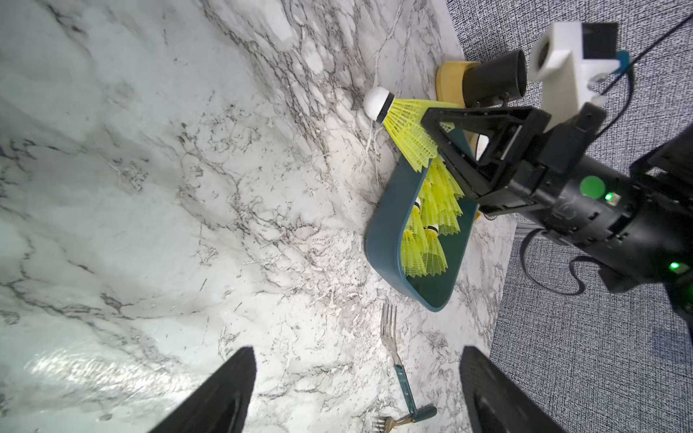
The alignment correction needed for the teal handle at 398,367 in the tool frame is 69 millimetres to the right and 269 millimetres down.
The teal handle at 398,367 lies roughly 328 millimetres from the fingertips.
